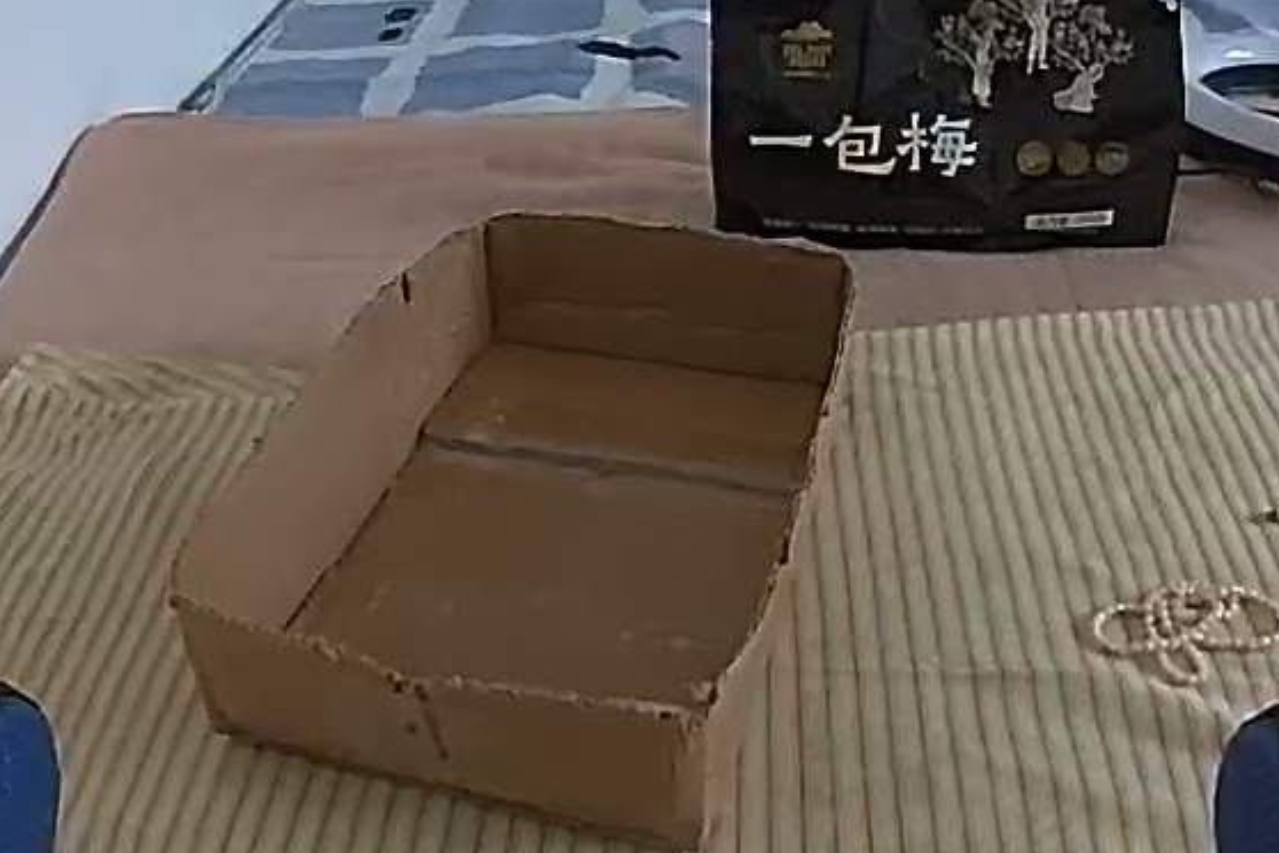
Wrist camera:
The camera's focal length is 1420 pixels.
Input: In the photo, is the black snack bag seen at <890, 92> further right or further left than the cardboard box seen at <496, 558>?
Output: Right.
Input: With the gripper camera view in mind, would the cardboard box seen at <496, 558> be narrower than 80 mm? (Y/N)
Output: N.
Input: Which direction in the image, down or up, should the black snack bag seen at <890, 92> be moved toward the cardboard box seen at <496, 558>?
Output: Down.
